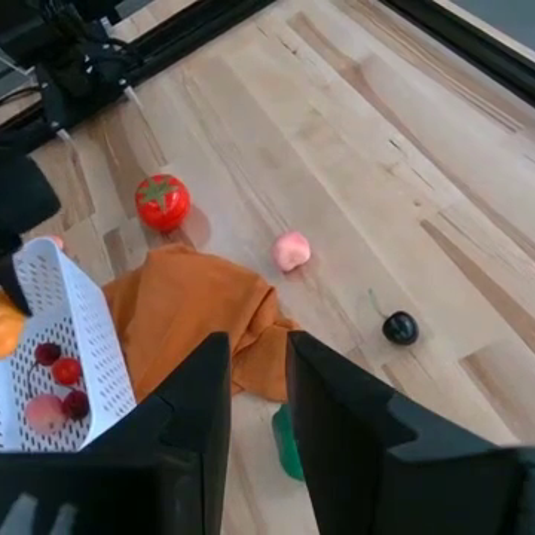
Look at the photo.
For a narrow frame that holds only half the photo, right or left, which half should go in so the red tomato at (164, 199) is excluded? right
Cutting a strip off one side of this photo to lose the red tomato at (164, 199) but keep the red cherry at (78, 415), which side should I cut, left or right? right
